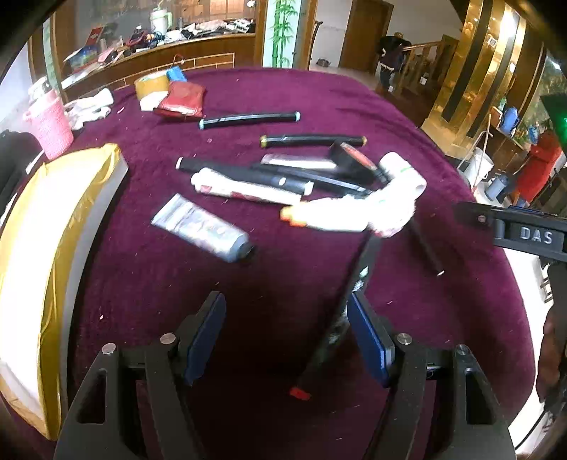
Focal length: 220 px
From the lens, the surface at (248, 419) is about 10.5 centimetres away.
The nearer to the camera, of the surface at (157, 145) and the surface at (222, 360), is the surface at (222, 360).
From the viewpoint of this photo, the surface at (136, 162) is 22.3 centimetres away.
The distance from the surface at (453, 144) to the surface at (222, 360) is 223.2 centimetres.
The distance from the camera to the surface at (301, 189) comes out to 20.0 centimetres.
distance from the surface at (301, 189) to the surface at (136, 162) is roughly 21.7 centimetres
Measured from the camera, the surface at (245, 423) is 10.4 centimetres away.
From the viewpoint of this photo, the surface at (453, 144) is 138.5 centimetres away.
